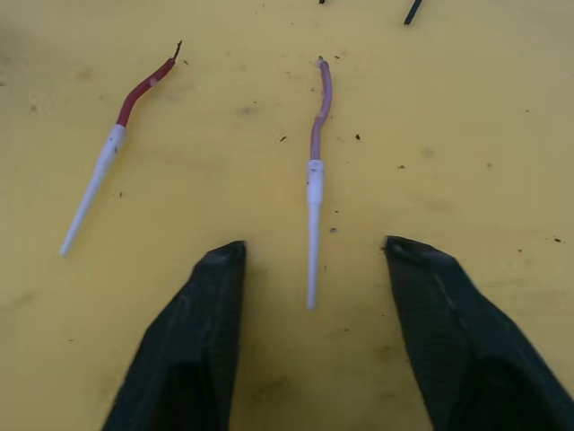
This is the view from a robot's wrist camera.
I'd like the distance from the camera to point (277, 411). [centimetres] Answer in JSON.

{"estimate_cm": 8.2}

I'd like the distance from the camera to point (83, 340). [centimetres] Answer in JSON.

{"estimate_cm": 8.8}

I'd like the distance from the camera to point (117, 222). [centimetres] Answer in JSON.

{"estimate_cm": 10.2}

